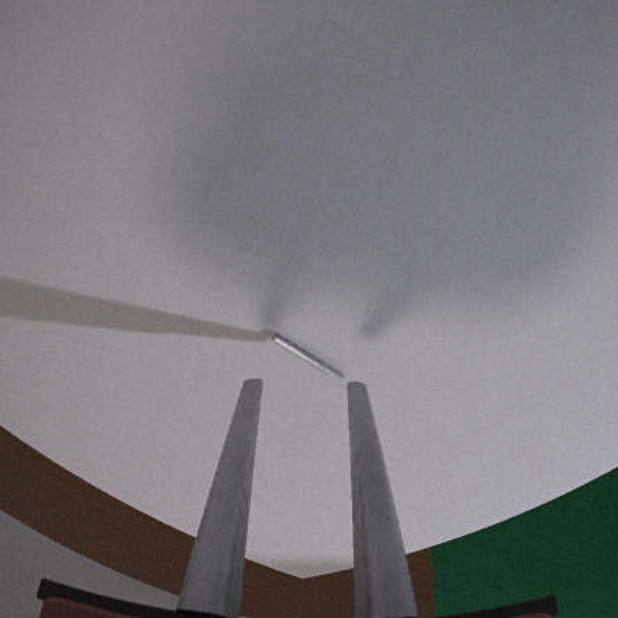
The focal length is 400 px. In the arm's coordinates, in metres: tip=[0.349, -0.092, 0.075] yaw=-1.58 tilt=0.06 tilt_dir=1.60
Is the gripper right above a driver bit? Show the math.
Driver bit: pixel (308, 357)
Spot straight below the gripper: (308, 348)
Offset right in the picture ≈ 0.000 m
Offset up in the picture ≈ -0.002 m
Picture right, in the arm's axes = (cos(yaw), sin(yaw)) = (cos(-1.58), sin(-1.58)) = (-0.009, -1.000)
Picture up, in the arm's axes = (-sin(yaw), cos(yaw)) = (1.000, -0.009)
Move = offset right * picture right + offset up * picture up = 0.000 * (-0.009, -1.000) + (-0.002) * (1.000, -0.009) = (-0.002, 0.000) m
Goal = tip + move = (0.349, -0.092) + (-0.002, 0.000) = (0.347, -0.092) m
Length of the move = sqrt((-0.002)^2 + 0.000^2) = 0.002 m
Lined up (within 0.02 m)? 0.002 < 0.02, so yes
